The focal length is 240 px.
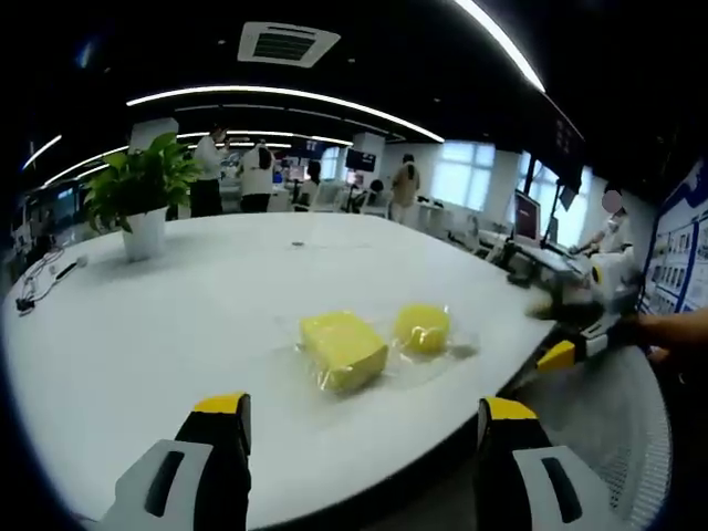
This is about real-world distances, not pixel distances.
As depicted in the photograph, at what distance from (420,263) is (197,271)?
58.0 cm

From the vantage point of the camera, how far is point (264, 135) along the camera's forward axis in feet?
15.995

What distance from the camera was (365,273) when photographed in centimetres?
52.3

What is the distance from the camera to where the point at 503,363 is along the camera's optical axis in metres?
0.300

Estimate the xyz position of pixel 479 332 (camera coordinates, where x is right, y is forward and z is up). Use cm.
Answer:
(19.9, 37.3, -7.6)

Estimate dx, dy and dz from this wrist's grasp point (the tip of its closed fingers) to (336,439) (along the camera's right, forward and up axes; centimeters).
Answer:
(-2.3, 4.9, -8.1)

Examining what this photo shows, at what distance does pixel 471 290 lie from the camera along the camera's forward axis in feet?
1.785

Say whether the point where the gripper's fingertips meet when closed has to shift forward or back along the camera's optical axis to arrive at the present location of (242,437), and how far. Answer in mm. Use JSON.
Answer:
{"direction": "back", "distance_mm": 53}

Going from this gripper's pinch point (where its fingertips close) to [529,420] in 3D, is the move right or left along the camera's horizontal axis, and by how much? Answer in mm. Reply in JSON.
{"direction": "right", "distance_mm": 71}

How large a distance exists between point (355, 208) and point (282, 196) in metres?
1.091

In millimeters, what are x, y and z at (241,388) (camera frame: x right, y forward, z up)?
(-127, 199, -101)

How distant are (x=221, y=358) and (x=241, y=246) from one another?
0.431 metres

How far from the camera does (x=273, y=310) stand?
335mm

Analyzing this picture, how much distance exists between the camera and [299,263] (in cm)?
51.5

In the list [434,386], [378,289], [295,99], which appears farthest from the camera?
[295,99]

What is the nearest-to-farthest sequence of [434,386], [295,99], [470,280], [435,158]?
[434,386]
[470,280]
[295,99]
[435,158]

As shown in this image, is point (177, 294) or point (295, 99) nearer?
point (177, 294)

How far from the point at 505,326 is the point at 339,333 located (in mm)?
342

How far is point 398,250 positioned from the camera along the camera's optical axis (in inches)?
29.57

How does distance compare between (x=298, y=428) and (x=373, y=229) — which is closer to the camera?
(x=298, y=428)

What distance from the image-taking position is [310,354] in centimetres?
24.2

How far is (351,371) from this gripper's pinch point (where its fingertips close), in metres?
0.096

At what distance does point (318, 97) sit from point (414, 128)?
217.4 cm

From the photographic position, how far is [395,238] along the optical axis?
912mm

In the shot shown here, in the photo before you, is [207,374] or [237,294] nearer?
[207,374]

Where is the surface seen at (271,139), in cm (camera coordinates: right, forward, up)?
(-258.8, 505.4, 407.8)

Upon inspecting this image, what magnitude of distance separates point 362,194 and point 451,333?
125.73 inches
